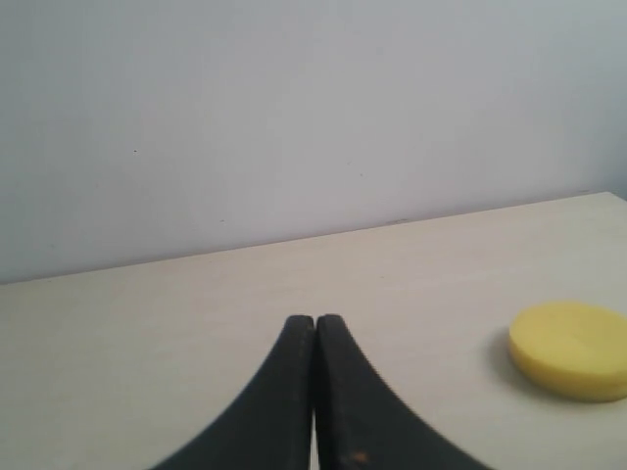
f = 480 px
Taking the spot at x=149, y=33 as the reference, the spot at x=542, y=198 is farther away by 155 mm.
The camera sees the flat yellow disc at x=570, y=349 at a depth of 381 mm.
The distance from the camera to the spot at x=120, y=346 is 498 mm.
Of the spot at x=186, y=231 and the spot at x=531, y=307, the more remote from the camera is the spot at x=186, y=231.
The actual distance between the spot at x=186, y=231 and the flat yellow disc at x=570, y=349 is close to 511 mm.
